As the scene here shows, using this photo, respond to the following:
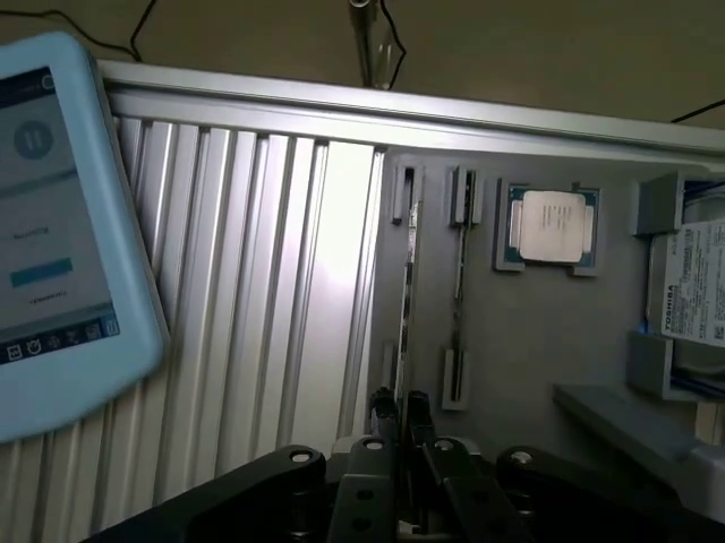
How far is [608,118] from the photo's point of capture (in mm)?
284

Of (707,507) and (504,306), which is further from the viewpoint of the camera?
(504,306)

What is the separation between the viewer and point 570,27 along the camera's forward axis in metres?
1.137

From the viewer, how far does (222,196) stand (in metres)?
0.295

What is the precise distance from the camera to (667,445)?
172 millimetres

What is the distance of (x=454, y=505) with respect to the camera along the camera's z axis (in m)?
0.080

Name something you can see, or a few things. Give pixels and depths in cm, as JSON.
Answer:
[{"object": "silver chip", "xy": [552, 226], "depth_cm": 26.4}, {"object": "thin stick", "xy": [459, 266], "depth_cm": 27.5}, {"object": "white-framed tablet", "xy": [57, 226], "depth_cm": 26.1}, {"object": "slatted table", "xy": [272, 283], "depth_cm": 29.6}, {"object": "labelled hard drive", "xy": [691, 294], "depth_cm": 22.9}, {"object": "gray tray", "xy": [532, 339], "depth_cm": 27.7}]

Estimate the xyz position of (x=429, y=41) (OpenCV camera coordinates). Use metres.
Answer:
(0.177, -0.611, 1.147)

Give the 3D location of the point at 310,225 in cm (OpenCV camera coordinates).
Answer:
(-3.3, -3.4, 29.5)

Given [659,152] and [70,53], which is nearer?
[70,53]

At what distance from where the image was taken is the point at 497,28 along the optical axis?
44.98 inches

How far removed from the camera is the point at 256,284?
29.5 cm

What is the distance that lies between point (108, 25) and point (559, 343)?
1.385m

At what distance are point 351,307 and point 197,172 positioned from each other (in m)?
0.138

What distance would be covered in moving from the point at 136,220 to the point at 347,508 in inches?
9.63

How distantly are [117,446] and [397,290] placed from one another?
0.215 meters

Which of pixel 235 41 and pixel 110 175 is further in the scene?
pixel 235 41

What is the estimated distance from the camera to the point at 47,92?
0.842 ft
